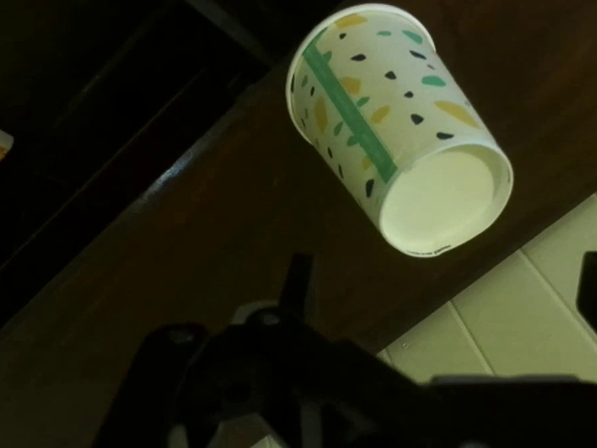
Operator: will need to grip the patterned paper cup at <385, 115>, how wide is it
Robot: 6.6 cm.
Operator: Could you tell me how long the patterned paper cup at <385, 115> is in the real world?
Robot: 13.0 cm.
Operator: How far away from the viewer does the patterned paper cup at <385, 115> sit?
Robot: 19.9 cm.
